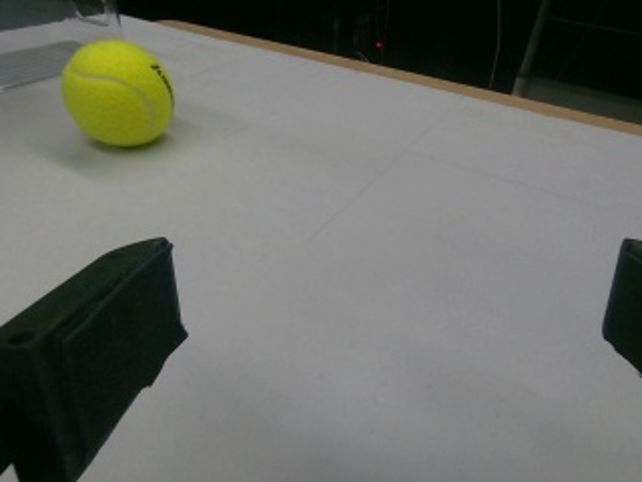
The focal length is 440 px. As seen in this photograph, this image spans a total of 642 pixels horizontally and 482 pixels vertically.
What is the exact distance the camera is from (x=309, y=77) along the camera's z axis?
44.1cm

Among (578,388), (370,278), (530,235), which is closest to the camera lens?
(578,388)

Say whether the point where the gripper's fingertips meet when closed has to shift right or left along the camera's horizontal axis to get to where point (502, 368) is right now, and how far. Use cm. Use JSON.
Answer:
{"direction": "right", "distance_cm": 5.6}

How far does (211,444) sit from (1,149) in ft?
0.86

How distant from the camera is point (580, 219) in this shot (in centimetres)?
25.6

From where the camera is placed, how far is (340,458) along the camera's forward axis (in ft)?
0.47

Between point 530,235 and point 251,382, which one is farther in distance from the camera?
point 530,235

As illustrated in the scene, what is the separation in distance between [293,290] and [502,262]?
110mm

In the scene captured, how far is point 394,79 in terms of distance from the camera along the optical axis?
44.6 cm

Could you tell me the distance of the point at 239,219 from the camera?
0.24 meters

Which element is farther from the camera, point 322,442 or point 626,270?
point 322,442

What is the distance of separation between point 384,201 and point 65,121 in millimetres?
247

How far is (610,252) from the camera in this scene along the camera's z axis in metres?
0.23

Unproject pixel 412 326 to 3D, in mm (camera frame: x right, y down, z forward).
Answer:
(40, 37, 187)

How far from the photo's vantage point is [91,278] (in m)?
0.07

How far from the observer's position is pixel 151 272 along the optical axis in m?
0.08

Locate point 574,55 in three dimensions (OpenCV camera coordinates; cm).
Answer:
(74.6, -54.6, 121.9)

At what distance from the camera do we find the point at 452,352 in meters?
0.18

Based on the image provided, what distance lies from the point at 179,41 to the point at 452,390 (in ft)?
1.67

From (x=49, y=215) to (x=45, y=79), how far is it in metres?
0.23

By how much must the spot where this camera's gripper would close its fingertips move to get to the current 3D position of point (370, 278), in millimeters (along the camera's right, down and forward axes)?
(7, 12, 99)

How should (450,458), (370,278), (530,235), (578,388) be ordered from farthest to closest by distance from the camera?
(530,235) → (370,278) → (578,388) → (450,458)

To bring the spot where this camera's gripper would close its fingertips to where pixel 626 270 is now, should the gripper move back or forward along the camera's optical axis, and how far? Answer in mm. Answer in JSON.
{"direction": "back", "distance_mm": 32}

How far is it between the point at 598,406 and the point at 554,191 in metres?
0.17

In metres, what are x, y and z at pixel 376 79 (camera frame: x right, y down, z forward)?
(0.057, -0.165, 0.443)

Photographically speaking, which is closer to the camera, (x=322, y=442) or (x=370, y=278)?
(x=322, y=442)

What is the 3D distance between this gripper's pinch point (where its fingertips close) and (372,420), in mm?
70
